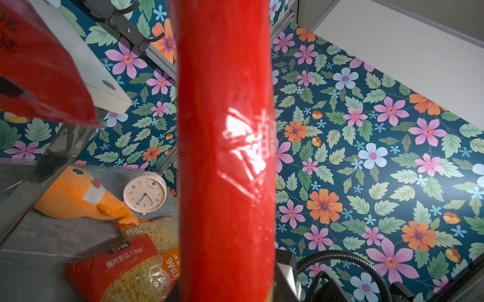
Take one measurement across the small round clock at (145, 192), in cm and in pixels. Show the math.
Physical size ≈ 12.4 cm
Edges: (131, 178), (160, 207)
Size in pixels = √((160 − 131)² + (207 − 178)²) = 41 px
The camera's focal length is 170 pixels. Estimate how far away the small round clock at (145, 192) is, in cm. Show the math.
Depth = focal length × physical size ÷ size in pixels = 170 × 12.4 ÷ 41 = 51.4 cm
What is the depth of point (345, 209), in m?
0.611
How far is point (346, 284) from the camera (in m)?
0.585
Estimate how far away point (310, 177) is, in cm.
66.3
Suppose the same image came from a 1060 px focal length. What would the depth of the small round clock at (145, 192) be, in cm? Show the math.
Depth = focal length × physical size ÷ size in pixels = 1060 × 12.4 ÷ 41 = 320.6 cm
